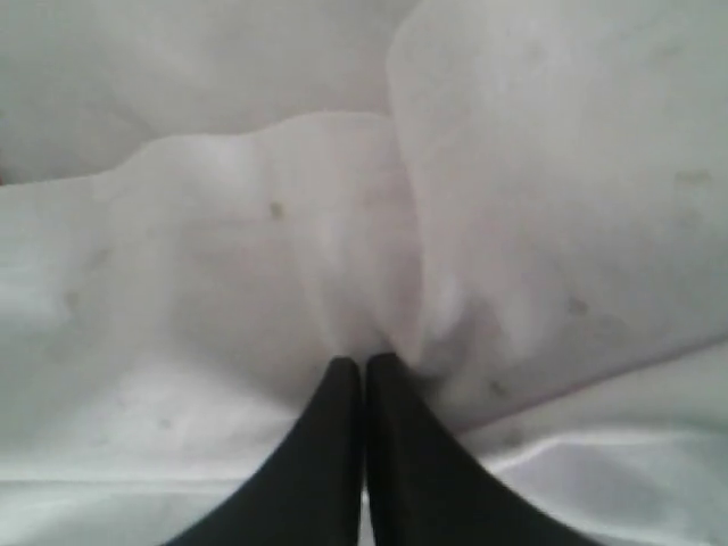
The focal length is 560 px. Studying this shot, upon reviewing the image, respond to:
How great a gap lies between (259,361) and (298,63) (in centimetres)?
6.9

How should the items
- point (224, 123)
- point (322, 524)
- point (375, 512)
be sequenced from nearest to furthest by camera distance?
point (322, 524) → point (375, 512) → point (224, 123)

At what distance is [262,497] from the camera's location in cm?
6.9

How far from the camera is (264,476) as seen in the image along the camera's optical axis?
0.244 feet

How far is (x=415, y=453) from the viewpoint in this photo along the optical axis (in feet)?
0.26

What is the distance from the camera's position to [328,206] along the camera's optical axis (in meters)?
0.13

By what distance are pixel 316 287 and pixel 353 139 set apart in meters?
0.03

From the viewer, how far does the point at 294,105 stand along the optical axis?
13.1 centimetres

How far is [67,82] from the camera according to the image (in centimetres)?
14.4

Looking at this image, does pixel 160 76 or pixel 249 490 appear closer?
pixel 249 490

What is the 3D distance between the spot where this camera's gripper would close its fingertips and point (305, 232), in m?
0.04

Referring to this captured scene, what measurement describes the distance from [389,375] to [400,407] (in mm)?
12

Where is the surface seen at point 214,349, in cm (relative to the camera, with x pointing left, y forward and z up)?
(3.4, 12.8, -2.3)

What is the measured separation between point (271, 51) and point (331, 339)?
0.07 m

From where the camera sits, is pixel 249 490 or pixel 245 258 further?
pixel 245 258

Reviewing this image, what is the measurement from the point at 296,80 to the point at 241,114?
0.02 m

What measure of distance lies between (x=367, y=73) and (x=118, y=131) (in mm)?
66

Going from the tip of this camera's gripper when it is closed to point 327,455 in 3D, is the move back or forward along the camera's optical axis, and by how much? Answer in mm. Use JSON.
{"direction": "back", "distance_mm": 41}

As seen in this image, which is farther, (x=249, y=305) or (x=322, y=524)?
(x=249, y=305)

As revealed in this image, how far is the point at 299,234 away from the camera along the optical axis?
0.13 metres

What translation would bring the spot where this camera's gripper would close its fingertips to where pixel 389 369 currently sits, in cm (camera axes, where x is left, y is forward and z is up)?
(-0.4, -1.0, 1.0)

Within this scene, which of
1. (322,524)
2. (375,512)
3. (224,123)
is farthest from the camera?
(224,123)

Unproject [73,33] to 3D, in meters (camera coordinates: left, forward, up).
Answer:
(0.072, 0.141, 0.054)

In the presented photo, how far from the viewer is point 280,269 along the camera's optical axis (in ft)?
0.42

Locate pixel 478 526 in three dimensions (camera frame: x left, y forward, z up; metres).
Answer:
(-0.013, 0.062, -0.030)

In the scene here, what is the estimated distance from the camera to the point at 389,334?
12.3 cm
